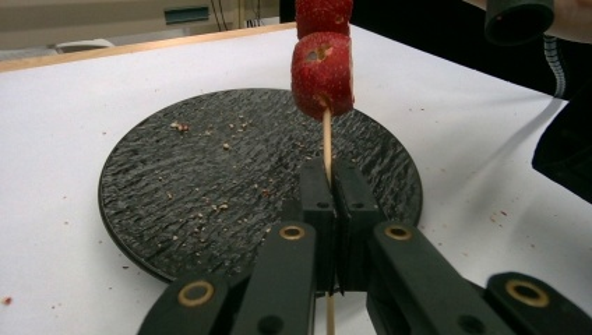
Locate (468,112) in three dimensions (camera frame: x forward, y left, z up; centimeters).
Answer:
(34.0, -19.4, 6.3)

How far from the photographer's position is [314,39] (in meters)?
0.105

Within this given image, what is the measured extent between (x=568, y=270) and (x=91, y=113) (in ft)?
1.254

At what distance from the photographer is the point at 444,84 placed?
1.307 feet

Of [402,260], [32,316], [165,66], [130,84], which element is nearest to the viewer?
[402,260]

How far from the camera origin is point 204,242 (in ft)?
0.534

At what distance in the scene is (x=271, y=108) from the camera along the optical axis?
277 millimetres

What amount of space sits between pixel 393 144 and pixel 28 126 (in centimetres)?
30.0

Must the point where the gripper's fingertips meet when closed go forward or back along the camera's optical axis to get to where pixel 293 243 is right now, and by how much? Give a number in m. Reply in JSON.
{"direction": "back", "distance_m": 0.046}

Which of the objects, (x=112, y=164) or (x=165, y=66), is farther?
(x=165, y=66)

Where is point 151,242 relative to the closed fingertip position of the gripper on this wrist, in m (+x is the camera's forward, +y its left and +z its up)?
(0.040, 0.083, -0.030)

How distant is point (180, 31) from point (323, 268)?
1.616m

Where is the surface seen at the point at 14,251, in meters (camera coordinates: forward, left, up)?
(0.164, 0.153, -0.046)

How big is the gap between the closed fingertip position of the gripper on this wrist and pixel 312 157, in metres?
0.125

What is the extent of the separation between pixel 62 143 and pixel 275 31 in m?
0.374

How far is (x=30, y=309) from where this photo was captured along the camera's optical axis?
5.61 inches

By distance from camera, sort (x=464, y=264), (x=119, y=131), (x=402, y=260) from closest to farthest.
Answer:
(x=402, y=260), (x=464, y=264), (x=119, y=131)

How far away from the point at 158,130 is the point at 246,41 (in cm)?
28.3

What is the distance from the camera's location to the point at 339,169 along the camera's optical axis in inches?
3.90

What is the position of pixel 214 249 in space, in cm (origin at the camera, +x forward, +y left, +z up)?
(16.0, 4.3, -4.3)

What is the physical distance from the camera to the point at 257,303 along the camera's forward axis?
0.168ft

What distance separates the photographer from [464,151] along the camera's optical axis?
10.97 inches

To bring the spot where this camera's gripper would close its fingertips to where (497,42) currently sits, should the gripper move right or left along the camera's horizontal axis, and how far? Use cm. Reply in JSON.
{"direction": "right", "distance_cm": 8.2}

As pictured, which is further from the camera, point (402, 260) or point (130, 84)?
point (130, 84)

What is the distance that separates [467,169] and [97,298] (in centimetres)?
27.5

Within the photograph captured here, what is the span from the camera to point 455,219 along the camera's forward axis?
0.211m
